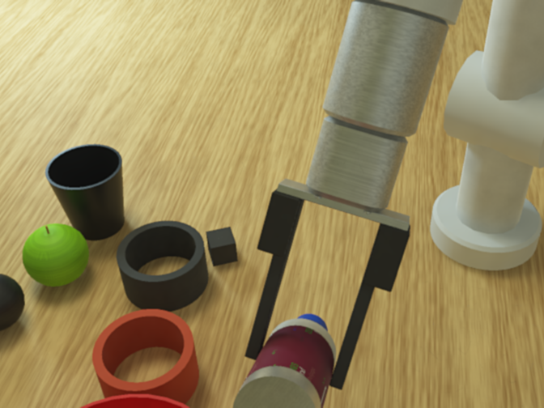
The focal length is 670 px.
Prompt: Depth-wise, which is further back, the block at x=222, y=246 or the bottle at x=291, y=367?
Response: the block

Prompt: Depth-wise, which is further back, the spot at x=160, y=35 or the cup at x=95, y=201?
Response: the spot at x=160, y=35

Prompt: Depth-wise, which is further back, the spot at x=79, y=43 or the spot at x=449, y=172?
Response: the spot at x=79, y=43

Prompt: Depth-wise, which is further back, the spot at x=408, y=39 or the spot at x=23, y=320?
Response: the spot at x=23, y=320

